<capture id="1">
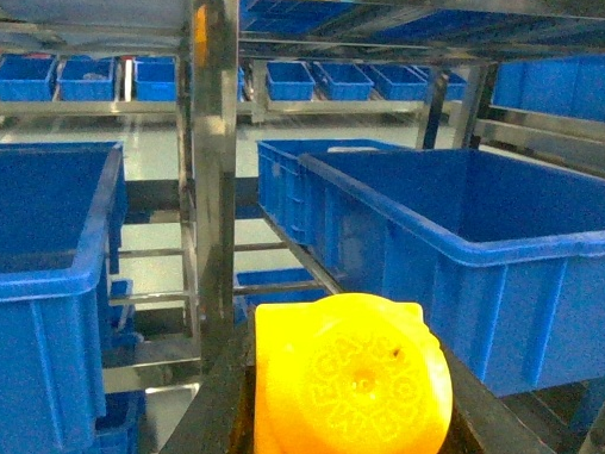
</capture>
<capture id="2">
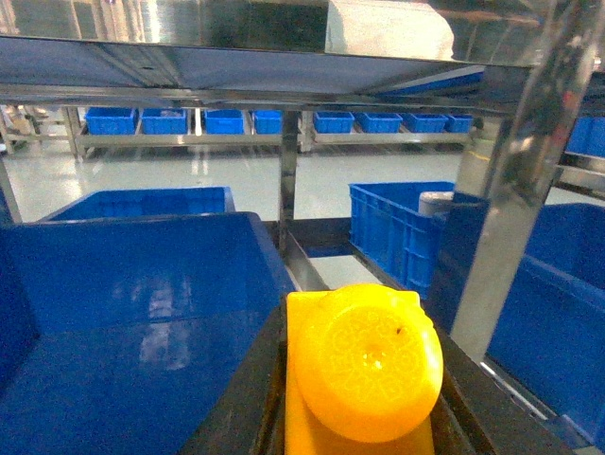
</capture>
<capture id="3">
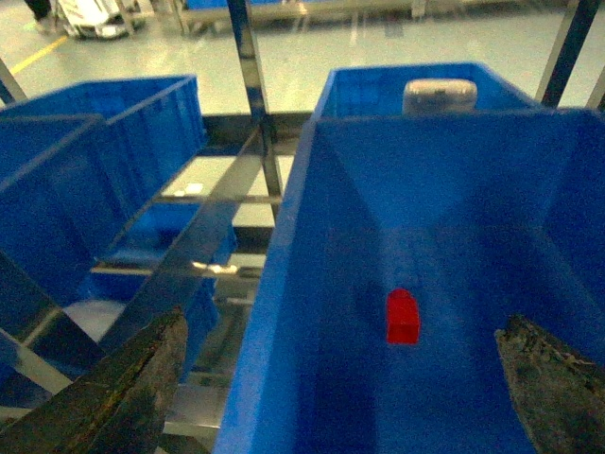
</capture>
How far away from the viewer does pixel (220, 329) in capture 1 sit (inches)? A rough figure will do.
21 inches.
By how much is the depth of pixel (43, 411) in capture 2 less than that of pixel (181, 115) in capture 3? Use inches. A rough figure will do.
16 inches.
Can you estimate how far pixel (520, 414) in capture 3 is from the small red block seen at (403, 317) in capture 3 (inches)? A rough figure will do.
12 inches.
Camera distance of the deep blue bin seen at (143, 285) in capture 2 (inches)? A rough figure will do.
23 inches.
